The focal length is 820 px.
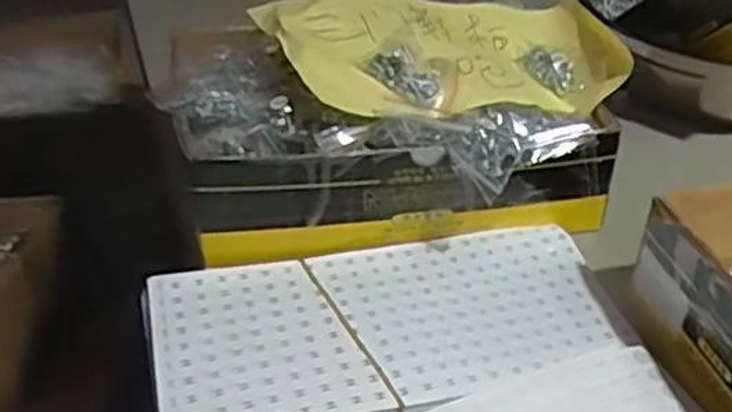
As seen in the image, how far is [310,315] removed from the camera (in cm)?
42.9

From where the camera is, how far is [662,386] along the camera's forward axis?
0.376 meters

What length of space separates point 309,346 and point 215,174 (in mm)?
105

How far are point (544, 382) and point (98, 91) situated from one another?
103.5cm

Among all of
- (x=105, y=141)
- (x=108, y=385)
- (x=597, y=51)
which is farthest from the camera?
(x=105, y=141)

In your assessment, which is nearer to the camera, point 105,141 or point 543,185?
point 543,185

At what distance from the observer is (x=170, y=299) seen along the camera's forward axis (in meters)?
0.450

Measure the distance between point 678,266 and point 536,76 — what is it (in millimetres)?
182

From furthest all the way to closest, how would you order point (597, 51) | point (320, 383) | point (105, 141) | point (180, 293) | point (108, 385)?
1. point (105, 141)
2. point (108, 385)
3. point (597, 51)
4. point (180, 293)
5. point (320, 383)

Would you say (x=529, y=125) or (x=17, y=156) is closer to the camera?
(x=529, y=125)

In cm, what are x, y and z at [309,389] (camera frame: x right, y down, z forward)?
(-2.6, 8.6, 38.7)

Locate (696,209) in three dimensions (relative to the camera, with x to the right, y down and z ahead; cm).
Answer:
(17.9, 0.1, 42.4)

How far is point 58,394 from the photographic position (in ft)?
2.919

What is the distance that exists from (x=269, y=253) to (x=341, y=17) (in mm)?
153

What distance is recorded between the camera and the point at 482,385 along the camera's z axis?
1.273 ft

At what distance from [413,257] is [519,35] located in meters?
0.197

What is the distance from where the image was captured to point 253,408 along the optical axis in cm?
37.8

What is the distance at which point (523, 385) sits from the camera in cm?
37.6

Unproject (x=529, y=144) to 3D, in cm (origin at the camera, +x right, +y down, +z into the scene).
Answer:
(9.0, -3.4, 44.7)

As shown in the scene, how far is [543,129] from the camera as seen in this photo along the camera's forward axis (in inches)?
18.12

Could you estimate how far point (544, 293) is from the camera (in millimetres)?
447

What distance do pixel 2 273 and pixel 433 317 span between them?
2.366 ft

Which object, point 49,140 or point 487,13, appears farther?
point 49,140
